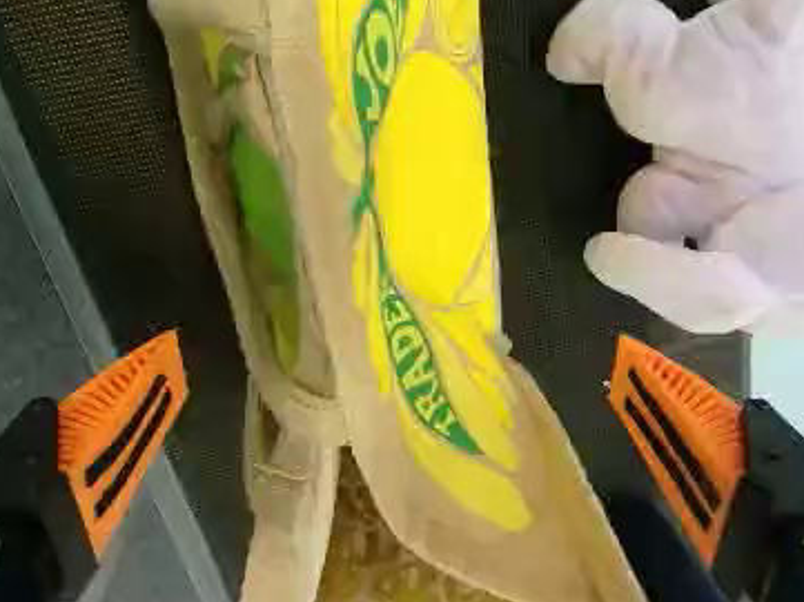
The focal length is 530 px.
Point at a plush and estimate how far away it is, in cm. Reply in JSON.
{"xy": [762, 226], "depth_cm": 36.8}
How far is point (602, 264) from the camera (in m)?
0.459
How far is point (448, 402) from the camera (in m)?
0.292
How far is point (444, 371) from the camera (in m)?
0.304
